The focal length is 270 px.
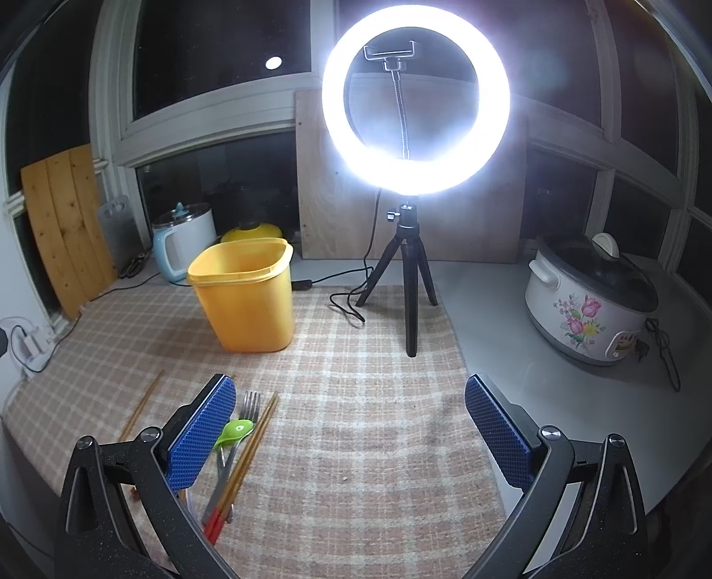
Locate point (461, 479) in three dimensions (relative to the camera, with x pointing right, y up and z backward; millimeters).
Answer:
(116, -192, -225)

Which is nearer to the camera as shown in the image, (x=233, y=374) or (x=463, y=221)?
(x=233, y=374)

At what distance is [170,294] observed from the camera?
540 mm

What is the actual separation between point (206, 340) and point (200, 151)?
56.9cm

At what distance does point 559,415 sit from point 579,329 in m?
0.134

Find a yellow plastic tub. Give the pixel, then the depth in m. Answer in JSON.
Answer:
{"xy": [249, 299], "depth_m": 0.332}

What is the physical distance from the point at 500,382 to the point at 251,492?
347mm

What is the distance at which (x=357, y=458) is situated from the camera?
259 mm

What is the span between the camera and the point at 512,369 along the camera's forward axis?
353 millimetres

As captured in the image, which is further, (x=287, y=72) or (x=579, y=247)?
(x=287, y=72)

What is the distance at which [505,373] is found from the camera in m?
0.348

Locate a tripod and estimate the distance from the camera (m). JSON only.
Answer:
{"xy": [414, 285], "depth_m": 0.373}

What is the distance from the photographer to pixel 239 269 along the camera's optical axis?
41.9cm

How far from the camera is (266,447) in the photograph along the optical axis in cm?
26.8

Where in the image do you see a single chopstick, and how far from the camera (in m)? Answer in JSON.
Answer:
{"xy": [141, 405], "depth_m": 0.289}

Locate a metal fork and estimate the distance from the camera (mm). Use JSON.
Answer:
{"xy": [247, 412], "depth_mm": 305}

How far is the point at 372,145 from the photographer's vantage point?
53.4cm

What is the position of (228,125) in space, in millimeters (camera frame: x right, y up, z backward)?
(-307, 424, -537)

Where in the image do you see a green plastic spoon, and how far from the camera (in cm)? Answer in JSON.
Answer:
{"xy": [234, 431], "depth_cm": 27.1}

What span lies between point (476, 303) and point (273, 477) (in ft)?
1.473

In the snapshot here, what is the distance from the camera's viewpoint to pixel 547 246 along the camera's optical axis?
0.371m

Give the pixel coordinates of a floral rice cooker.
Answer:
(588, 307)

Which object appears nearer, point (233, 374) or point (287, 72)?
point (233, 374)
